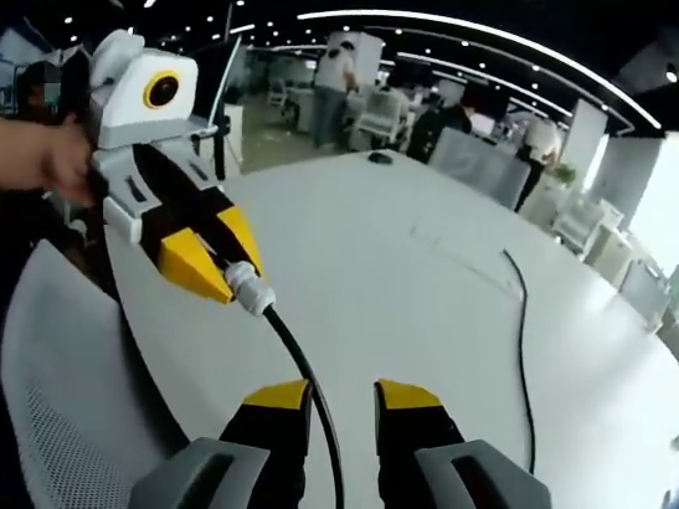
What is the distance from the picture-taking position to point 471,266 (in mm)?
532

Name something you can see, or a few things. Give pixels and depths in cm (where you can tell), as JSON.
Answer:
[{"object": "gland", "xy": [251, 289], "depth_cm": 13.2}, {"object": "cable", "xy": [299, 359]}]

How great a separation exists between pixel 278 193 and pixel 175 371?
1.592 feet

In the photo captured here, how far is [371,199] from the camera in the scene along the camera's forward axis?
0.691 m

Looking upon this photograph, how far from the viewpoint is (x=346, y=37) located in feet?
10.980

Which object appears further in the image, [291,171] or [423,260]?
[291,171]

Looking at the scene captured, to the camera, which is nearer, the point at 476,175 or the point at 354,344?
the point at 354,344

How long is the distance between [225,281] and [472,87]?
12.349ft

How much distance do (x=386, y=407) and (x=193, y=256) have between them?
0.115 meters

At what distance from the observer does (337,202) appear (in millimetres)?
635

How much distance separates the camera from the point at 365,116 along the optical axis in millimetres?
2740

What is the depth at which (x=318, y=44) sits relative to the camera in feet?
13.104

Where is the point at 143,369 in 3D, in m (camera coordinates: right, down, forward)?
(-0.248, 0.146, 0.241)

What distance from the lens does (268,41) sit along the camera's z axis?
412.6 cm

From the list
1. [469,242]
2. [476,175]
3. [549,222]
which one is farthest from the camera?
[549,222]

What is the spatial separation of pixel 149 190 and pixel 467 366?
16.36 inches

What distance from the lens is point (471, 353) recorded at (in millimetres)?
348

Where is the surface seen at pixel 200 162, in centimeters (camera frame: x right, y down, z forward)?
(-10.3, -6.9, 16.8)
